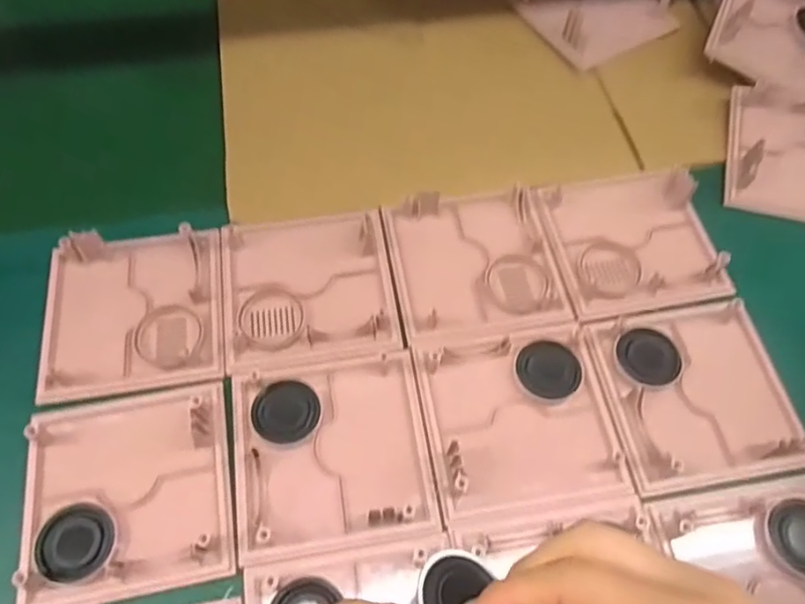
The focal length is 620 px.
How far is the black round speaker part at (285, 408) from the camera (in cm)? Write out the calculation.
Endpoints: (250, 412), (321, 412)
True size ≈ 4.1 cm
Apparent size = 321 − 250 = 71 px
Depth = focal length × true size ÷ apparent size = 620 × 4.1 ÷ 71 = 35.8 cm
